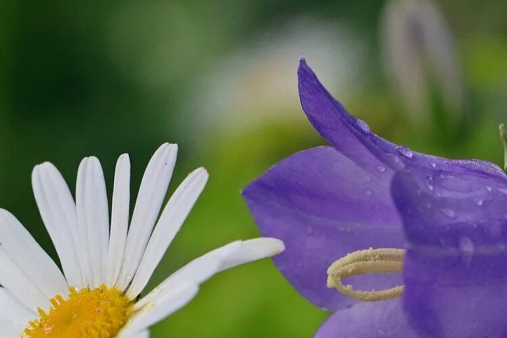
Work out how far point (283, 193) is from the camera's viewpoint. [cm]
15.5cm

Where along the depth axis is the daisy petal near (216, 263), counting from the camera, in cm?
13.3cm

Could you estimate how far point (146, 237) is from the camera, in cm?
15.2cm

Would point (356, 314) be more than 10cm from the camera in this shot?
yes

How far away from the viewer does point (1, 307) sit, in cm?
16.5cm

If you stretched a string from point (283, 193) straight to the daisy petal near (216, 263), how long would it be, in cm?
2.4cm

